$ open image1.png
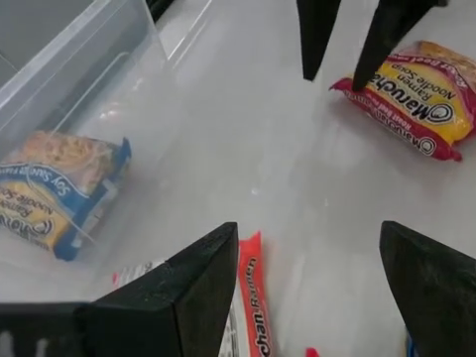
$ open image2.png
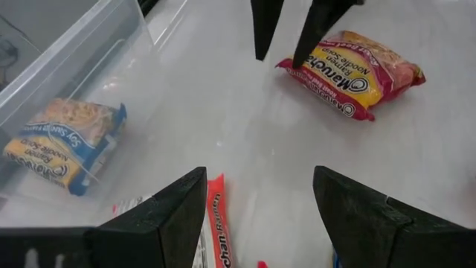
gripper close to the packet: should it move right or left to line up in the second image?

Right.

